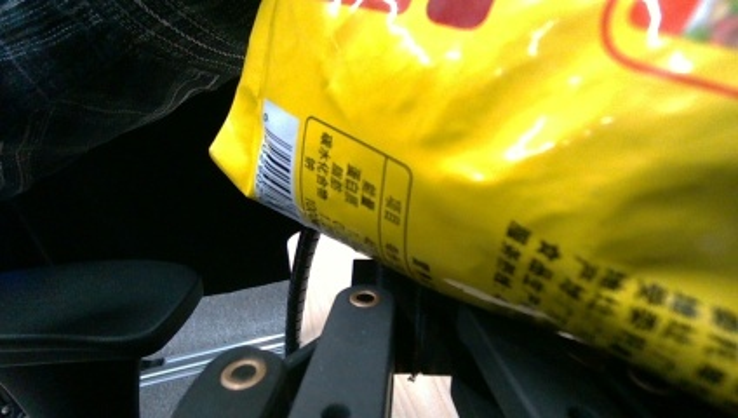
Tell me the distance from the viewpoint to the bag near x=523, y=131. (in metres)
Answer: 0.051
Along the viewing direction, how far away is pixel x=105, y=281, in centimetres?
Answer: 27.8
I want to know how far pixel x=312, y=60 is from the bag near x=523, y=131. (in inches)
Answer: 1.5
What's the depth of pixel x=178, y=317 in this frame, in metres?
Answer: 0.260
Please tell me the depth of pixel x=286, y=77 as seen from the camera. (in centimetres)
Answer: 7.1
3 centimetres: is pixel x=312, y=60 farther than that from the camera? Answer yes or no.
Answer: yes
